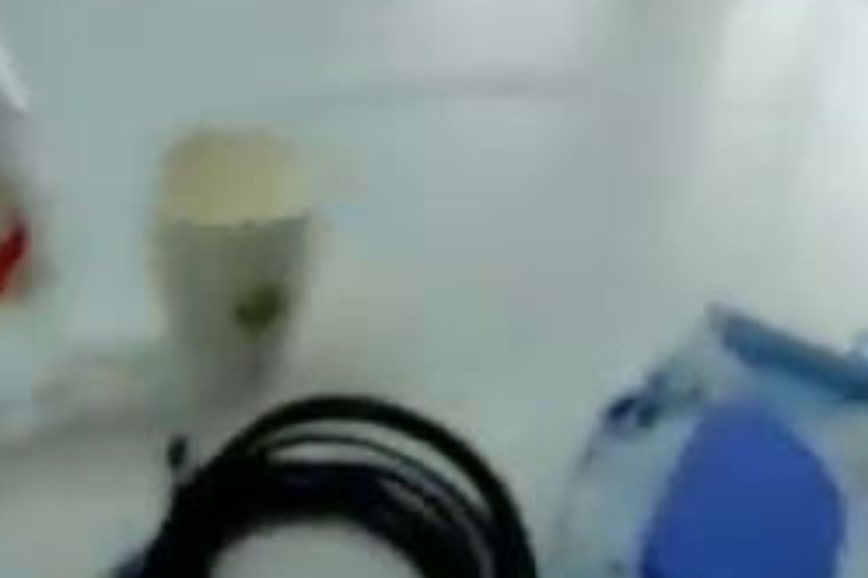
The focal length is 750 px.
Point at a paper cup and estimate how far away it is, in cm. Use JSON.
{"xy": [229, 194], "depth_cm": 25.1}
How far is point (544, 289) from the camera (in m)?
0.339
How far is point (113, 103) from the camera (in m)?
0.477
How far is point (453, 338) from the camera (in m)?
0.308
